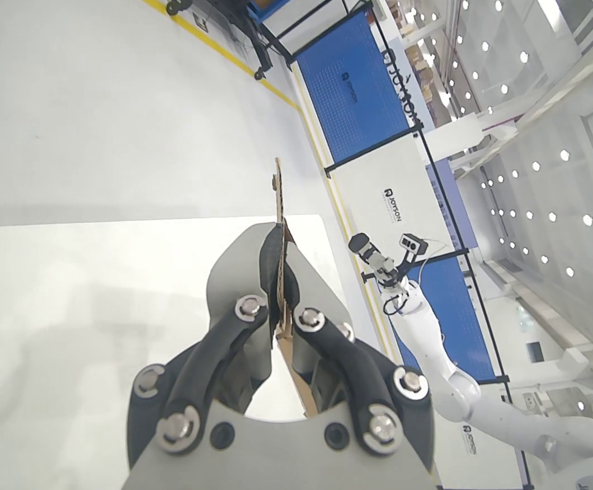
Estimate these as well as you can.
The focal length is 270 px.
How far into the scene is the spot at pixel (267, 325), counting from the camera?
9 cm
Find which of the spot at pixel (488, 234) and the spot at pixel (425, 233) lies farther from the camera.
The spot at pixel (488, 234)
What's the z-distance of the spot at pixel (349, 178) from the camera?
334 cm
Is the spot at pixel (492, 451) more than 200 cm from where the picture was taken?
Yep
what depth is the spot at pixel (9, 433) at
17 cm
